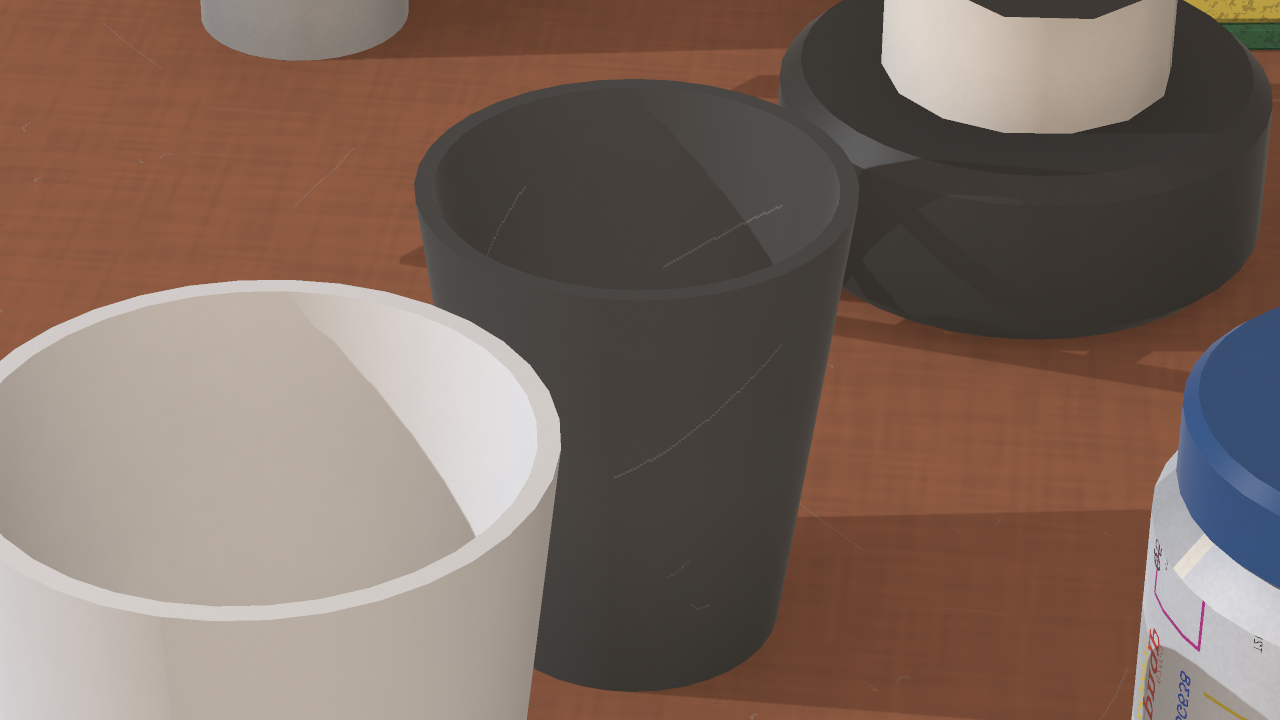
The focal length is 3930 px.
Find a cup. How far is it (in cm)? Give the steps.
Position in the image: (653, 367)
Edge pixels: (617, 79), (721, 673)
Span in the image = √((721 − 617)² + (673 − 79)²) = 603 px
Real span ≈ 9.9 cm
Depth = focal length × real span / span in the image = 3930 × 9.9 / 603 = 64.5 cm
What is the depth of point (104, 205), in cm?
77.1
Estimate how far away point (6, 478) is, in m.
0.515
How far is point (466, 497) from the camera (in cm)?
53.2
